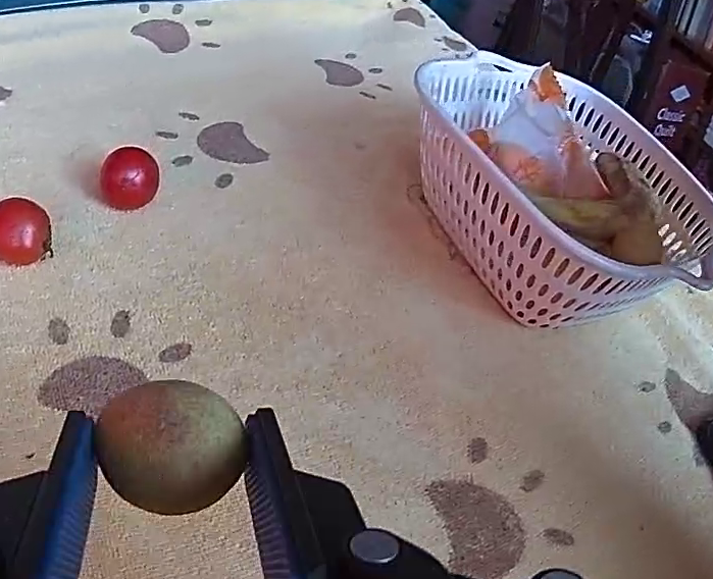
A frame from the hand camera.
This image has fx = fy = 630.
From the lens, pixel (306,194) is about 330 millimeters away.
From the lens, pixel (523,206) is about 247 millimeters away.
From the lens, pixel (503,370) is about 282 millimeters away.
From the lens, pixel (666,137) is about 1818 millimeters away.
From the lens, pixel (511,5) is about 2397 millimeters away.
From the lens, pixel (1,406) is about 195 millimeters away.
